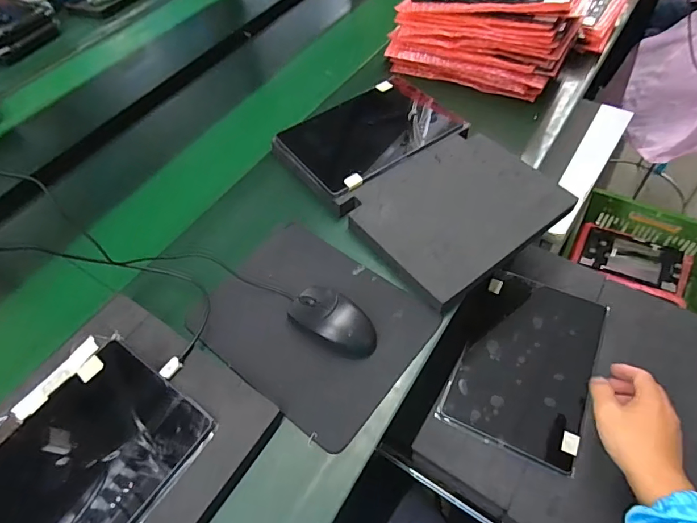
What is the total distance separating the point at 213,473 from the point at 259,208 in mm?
359

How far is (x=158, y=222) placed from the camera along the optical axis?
2.477 feet

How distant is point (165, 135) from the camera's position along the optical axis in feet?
2.963

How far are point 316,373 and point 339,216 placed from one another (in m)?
0.233

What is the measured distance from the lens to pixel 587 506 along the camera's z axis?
1.661 ft

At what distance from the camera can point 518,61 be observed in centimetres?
70.5

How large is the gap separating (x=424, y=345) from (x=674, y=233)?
108.9 centimetres

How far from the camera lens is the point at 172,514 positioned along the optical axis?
1.356 ft

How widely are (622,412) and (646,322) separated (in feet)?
0.794

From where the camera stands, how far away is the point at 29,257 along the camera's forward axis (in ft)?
2.422

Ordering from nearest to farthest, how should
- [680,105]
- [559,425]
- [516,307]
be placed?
[559,425], [516,307], [680,105]

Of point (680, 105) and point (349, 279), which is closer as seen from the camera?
point (349, 279)

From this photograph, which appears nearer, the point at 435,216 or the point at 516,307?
the point at 435,216

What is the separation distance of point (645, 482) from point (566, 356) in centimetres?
21.1

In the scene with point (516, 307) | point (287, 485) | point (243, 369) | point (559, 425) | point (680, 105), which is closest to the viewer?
point (287, 485)

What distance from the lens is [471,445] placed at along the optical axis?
555 millimetres

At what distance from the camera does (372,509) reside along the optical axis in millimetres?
603

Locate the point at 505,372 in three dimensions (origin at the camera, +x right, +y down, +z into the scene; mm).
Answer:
(213, 149, 602)

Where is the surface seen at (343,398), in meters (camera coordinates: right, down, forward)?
(-0.005, 0.150, 0.487)

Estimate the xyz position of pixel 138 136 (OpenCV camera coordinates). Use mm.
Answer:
(-405, -241, 858)

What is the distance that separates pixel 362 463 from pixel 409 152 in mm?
438

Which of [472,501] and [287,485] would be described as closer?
[287,485]

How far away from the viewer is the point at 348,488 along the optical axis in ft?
1.446
